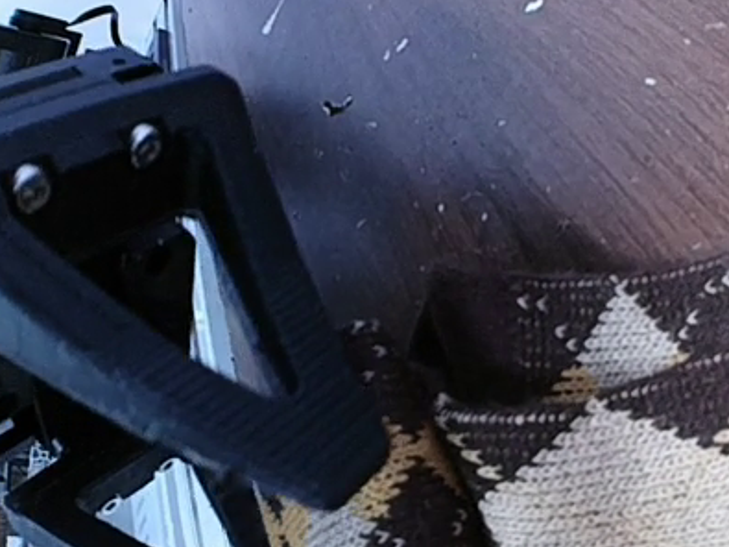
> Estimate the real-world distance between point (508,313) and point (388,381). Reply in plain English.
Close to 2.4 cm.
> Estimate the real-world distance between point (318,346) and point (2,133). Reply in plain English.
Close to 5.8 cm.
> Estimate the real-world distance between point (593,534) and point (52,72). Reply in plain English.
Close to 12.5 cm.
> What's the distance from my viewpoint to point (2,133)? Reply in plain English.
8.2 cm or so.
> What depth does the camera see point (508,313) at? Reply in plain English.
It's about 10.4 cm away.
